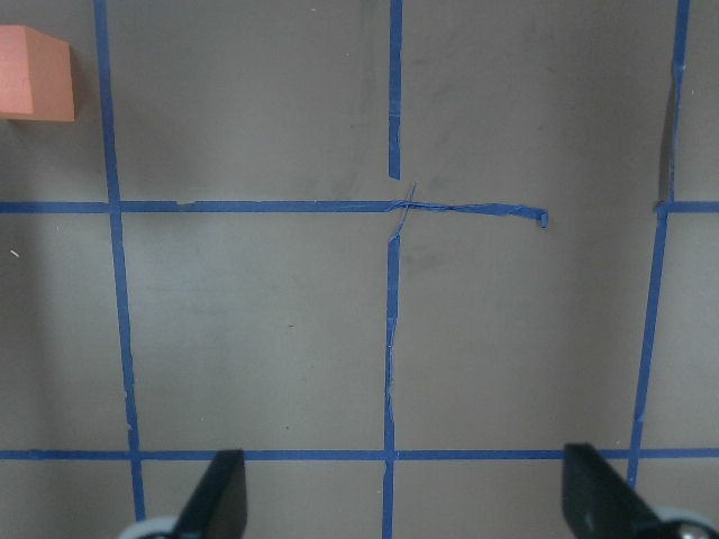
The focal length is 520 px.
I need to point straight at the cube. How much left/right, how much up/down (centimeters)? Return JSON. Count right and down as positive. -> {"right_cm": -25.6, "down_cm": -17.2}
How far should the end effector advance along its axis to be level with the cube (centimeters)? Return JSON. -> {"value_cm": 24.8}
